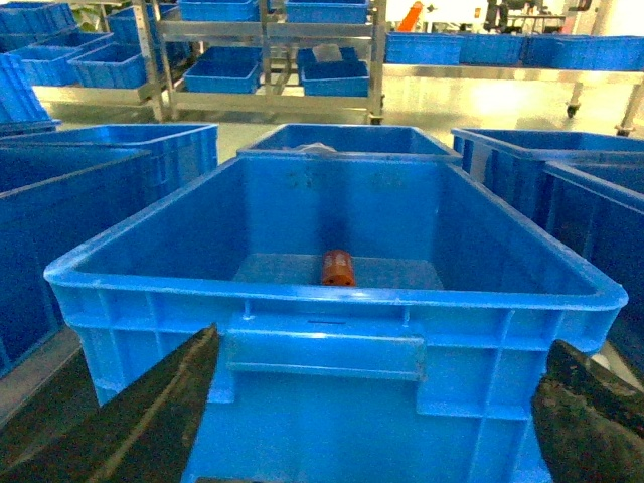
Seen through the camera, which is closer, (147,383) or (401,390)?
(147,383)

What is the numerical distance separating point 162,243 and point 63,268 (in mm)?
120

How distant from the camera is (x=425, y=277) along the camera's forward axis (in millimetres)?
587

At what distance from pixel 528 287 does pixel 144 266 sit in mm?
293

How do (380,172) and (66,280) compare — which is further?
(380,172)

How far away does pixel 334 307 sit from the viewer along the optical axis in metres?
0.20

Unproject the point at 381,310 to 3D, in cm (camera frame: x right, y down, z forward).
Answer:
(2.7, 3.0, 20.6)

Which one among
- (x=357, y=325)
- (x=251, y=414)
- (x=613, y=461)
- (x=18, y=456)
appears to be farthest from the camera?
(x=18, y=456)

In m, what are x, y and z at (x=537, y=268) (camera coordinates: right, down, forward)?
(0.149, 0.012, 0.288)

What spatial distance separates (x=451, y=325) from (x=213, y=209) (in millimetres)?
341

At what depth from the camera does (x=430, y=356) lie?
0.721 ft

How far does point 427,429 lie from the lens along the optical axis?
0.24 m

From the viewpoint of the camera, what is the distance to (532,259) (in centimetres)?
29.6

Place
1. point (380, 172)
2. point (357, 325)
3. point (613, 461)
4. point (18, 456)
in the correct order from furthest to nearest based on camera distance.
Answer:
point (380, 172), point (18, 456), point (357, 325), point (613, 461)

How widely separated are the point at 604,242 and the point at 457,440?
35.4 centimetres

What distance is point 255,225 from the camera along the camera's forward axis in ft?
2.05

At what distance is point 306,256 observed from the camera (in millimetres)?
635

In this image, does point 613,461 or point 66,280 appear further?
point 66,280

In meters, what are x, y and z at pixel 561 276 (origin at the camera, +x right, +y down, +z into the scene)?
(0.147, 0.016, 0.253)

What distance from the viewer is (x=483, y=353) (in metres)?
0.22

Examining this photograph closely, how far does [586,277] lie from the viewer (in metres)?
0.23

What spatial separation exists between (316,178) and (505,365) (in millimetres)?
429

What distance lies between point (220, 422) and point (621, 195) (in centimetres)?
45.3
